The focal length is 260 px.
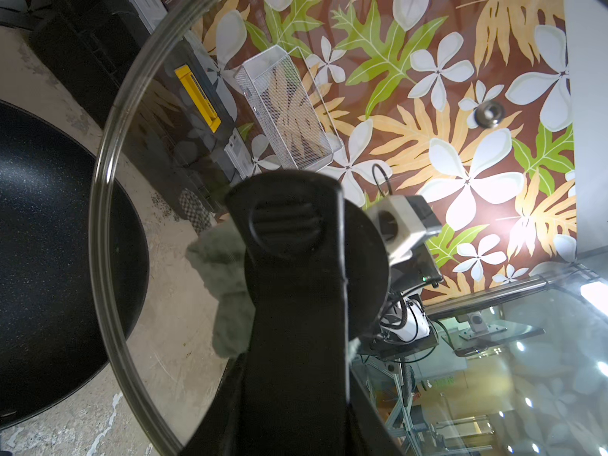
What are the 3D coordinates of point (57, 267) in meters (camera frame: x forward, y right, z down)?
(0.338, -0.339, 0.051)

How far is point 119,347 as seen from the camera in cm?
15.6

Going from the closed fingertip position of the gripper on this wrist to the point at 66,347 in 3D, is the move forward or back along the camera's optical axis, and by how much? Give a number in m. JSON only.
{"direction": "forward", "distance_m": 0.210}

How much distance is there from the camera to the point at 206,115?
51.6cm

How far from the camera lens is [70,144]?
1.089 feet

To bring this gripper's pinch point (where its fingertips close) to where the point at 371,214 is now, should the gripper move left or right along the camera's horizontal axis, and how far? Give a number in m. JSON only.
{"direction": "right", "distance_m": 0.052}

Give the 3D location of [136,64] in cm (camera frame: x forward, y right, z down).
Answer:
(14.7, -10.0, -9.1)

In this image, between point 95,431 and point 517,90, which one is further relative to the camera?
point 517,90

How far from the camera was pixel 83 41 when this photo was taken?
38.4 cm

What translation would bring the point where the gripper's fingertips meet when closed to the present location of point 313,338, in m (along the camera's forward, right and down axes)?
(-0.019, 0.007, -0.018)

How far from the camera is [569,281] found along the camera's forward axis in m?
0.74

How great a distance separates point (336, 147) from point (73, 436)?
696 mm

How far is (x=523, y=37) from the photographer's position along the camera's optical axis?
1.891 ft

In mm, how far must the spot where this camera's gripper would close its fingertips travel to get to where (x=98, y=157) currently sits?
165

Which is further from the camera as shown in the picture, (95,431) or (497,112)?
(497,112)

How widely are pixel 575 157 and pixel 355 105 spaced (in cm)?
55.5

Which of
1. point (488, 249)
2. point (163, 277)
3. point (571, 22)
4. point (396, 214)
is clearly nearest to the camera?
point (396, 214)

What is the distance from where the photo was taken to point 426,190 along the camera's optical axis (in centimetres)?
71.6

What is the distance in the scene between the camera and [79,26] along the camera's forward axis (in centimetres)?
37.5

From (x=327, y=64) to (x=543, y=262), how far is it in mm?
799

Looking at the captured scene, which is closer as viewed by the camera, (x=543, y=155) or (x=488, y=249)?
(x=543, y=155)

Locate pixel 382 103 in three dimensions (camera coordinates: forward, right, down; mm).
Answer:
(646, 197, -292)

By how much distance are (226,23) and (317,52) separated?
0.23 meters

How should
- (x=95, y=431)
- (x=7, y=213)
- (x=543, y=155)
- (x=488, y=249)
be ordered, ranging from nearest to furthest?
(x=7, y=213) → (x=95, y=431) → (x=543, y=155) → (x=488, y=249)

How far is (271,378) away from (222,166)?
1.699ft

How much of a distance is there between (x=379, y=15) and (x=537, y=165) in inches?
20.74

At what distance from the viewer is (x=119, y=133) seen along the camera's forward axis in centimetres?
15.6
